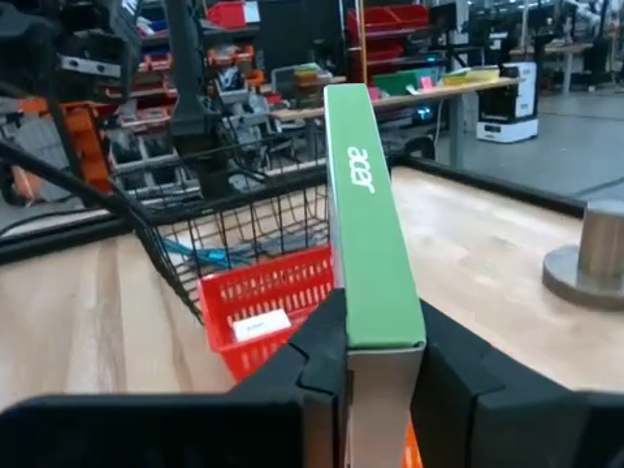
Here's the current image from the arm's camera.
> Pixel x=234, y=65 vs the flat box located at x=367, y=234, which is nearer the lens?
That's the flat box located at x=367, y=234.
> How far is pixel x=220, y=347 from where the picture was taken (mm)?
About 291 mm from the camera.
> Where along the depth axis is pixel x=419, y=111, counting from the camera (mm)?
Roughly 4104 mm.
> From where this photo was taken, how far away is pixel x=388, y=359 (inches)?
The camera is 3.0 in from pixel x=388, y=359.
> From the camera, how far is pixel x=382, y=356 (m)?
Close to 0.077 m.
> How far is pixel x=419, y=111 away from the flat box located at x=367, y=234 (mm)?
approx 4313 mm
